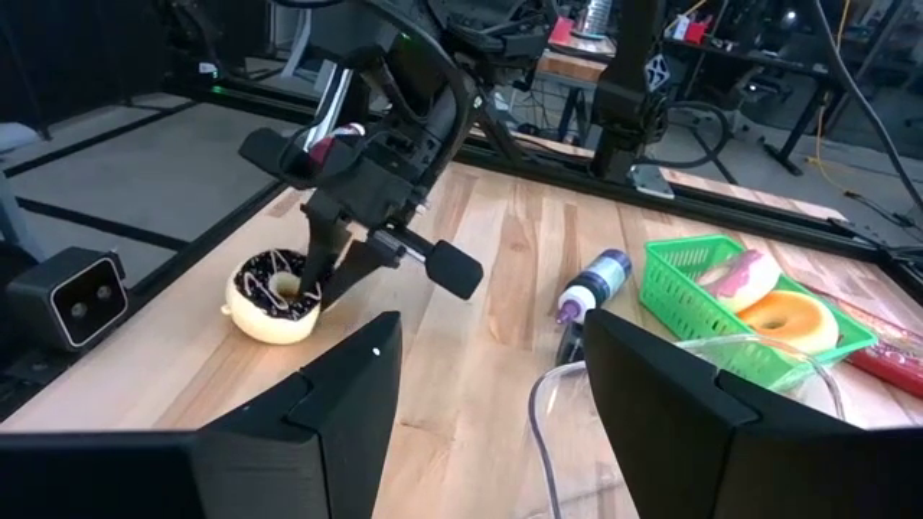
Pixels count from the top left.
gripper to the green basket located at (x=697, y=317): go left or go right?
right
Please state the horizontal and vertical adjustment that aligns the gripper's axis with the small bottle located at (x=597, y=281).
107 mm to the right, 106 mm down
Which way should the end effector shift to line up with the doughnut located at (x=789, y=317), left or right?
right
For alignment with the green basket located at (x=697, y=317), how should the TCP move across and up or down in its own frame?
180 mm to the right, 123 mm down
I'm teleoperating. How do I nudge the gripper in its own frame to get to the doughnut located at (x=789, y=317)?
247 mm to the right, 118 mm down, 228 mm forward
